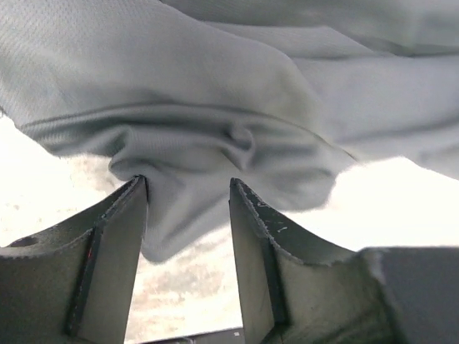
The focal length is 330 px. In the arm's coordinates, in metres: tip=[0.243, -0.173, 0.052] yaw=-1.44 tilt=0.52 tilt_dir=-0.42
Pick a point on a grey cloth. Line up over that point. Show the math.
Grey cloth: pixel (271, 65)
Going straight down, the gripper lands at: (178, 165)
Gap right in the image ≈ 0.040 m
Gap up in the image ≈ 0.051 m
Image right, in the arm's axes = (cos(yaw), sin(yaw)) = (cos(-1.44), sin(-1.44)) = (0.130, -0.991)
Image up, in the arm's axes = (-sin(yaw), cos(yaw)) = (0.991, 0.130)
Move = gap right × image right + gap up × image up = 0.040 × (0.130, -0.991) + 0.051 × (0.991, 0.130) = (0.056, -0.033) m
Target = tip + move = (0.243, -0.173) + (0.056, -0.033) = (0.299, -0.206) m
Distance to move = √(0.056² + (-0.033)²) = 0.065 m
Lined up before moving (within 0.02 m)? 0.065 ≥ 0.02, so no
